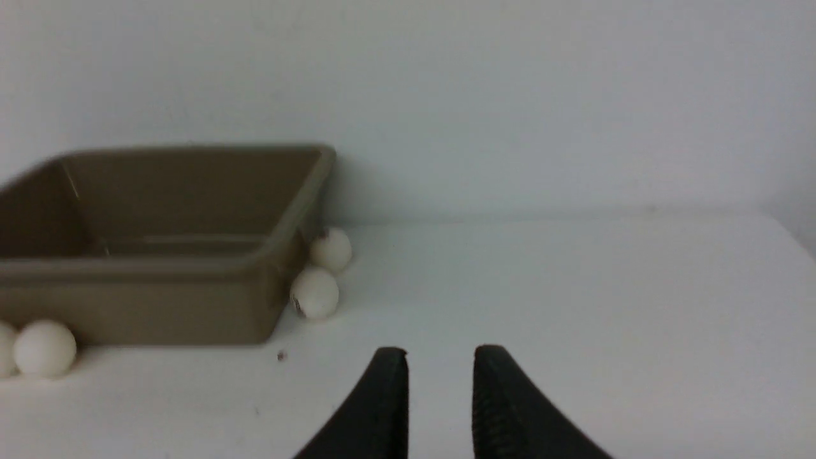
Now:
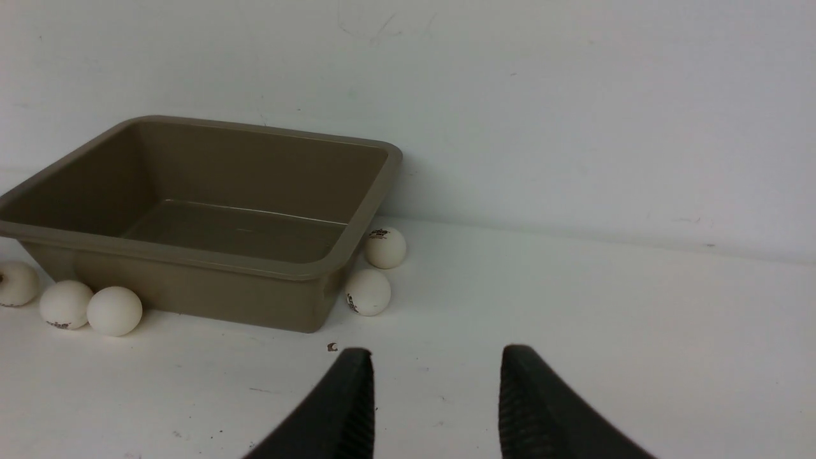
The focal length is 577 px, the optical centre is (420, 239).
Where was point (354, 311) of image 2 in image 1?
[303, 316]
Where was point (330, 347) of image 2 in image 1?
[280, 357]
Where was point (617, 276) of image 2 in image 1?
[568, 246]
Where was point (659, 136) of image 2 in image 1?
[586, 104]
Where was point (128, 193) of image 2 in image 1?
[55, 234]
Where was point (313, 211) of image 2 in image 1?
[254, 229]
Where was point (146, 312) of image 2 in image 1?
[82, 349]
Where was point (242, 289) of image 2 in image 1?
[178, 302]
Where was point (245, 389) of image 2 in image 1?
[192, 406]
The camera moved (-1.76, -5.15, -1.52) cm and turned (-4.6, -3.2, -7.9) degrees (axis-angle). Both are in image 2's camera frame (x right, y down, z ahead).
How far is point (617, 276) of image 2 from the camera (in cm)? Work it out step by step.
In image 1: (568, 246)
Lens distortion: small
Without the rotation = (568, 246) rotated by (4.6, 3.2, 7.9) degrees = (604, 222)
Shift in y = 222 - 276 = -54 px
Pixels from centre = 222 - 239 = -17 px
Depth = (focal length * move down - pixels from centre * move ahead) / shift = (577 * (-5.15) - (-17) * (-1.52)) / (-54) = (-2971.55 - 25.84) / (-54) = -2997.39 / (-54) = 55.5 cm
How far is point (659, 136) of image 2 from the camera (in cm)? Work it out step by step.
In image 1: (586, 104)
Lens distortion: small
Without the rotation = (586, 104) rotated by (4.6, 3.2, 7.9) degrees = (646, 79)
Shift in y = 79 - 136 = -57 px
Pixels from centre = 79 - 239 = -160 px
Depth = (focal length * move down - pixels from centre * move ahead) / shift = (577 * (-5.15) - (-160) * (-1.52)) / (-57) = (-2971.55 - 243.2) / (-57) = -3214.75 / (-57) = 56.4 cm
